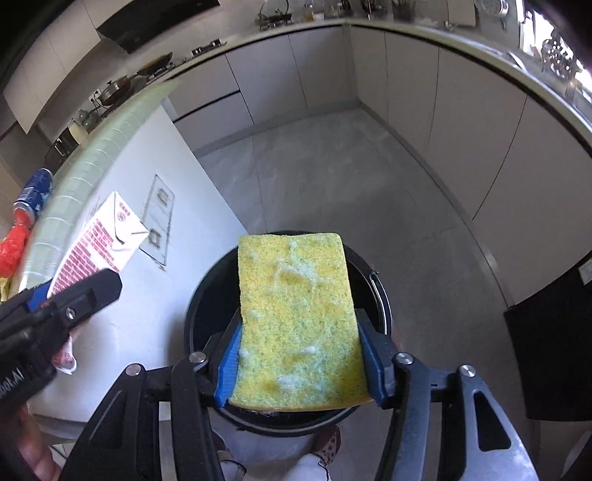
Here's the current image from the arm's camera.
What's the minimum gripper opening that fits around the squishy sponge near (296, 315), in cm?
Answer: 5.3 cm.
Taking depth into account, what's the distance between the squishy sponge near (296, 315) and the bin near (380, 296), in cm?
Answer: 14.5 cm.
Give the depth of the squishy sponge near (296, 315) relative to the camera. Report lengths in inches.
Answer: 4.1 in.
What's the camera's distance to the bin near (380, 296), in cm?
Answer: 22.0 cm.
